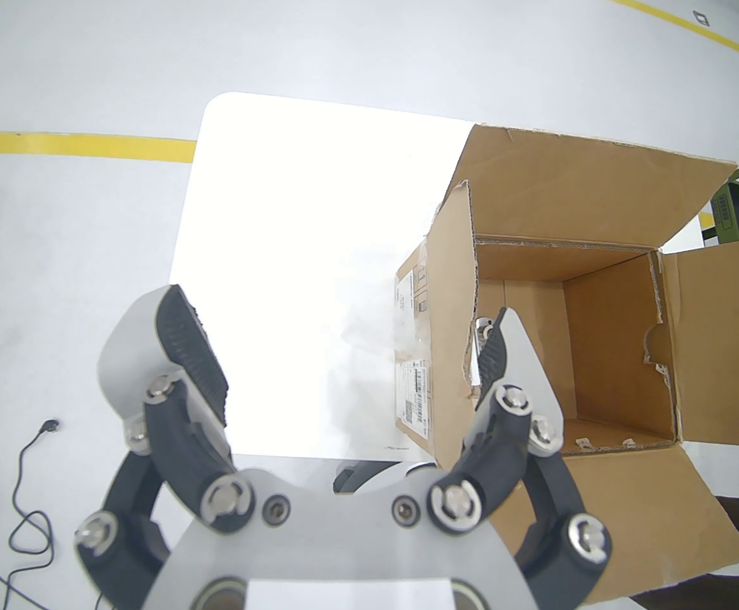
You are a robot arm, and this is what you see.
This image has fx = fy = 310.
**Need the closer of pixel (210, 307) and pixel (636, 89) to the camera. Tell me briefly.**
Between pixel (210, 307) and pixel (636, 89), the lens is nearest to pixel (210, 307).

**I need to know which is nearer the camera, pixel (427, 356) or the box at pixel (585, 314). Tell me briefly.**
Looking at pixel (427, 356) and the box at pixel (585, 314), the camera sits closer to pixel (427, 356).

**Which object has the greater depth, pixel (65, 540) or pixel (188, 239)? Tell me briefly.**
Comparing pixel (188, 239) and pixel (65, 540), the more distant object is pixel (65, 540).

